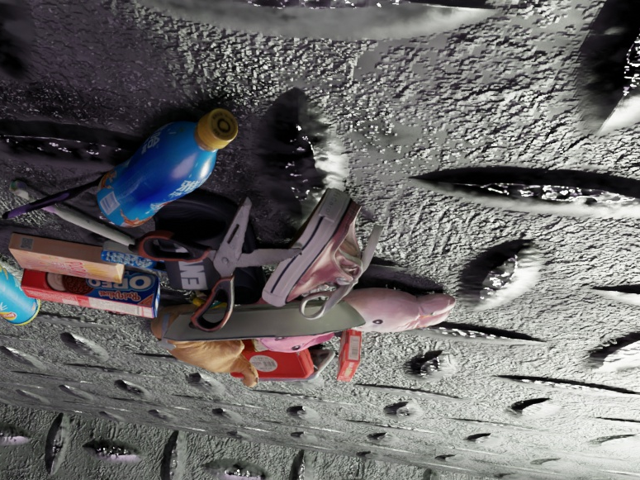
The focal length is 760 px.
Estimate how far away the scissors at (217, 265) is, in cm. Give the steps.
Opposite edges: (171, 281), (251, 202)
True size parallel to the image plane ≈ 12.5 cm
Size in pixels = √((251 − 171)² + (281 − 202)²) = 112 px
Depth = focal length × true size / size in pixels = 760 × 12.5 / 112 = 84.8 cm
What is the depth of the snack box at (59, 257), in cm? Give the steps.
Opposite edges: (8, 249), (124, 267)
True size parallel to the image plane ≈ 17.0 cm
Size in pixels = √((124 − 8)² + (267 − 249)²) = 117 px
Depth = focal length × true size / size in pixels = 760 × 17.0 / 117 = 110.4 cm
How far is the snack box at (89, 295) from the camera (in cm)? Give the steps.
Opposite edges: (22, 276), (160, 298)
True size parallel to the image plane ≈ 21.5 cm
Size in pixels = √((160 − 22)² + (298 − 276)²) = 140 px
Depth = focal length × true size / size in pixels = 760 × 21.5 / 140 = 116.7 cm
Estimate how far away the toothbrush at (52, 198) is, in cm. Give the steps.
Opposite edges: (2, 217), (99, 183)
True size parallel to the image plane ≈ 11.9 cm
Size in pixels = √((99 − 2)² + (217 − 183)²) = 103 px
Depth = focal length × true size / size in pixels = 760 × 11.9 / 103 = 87.8 cm
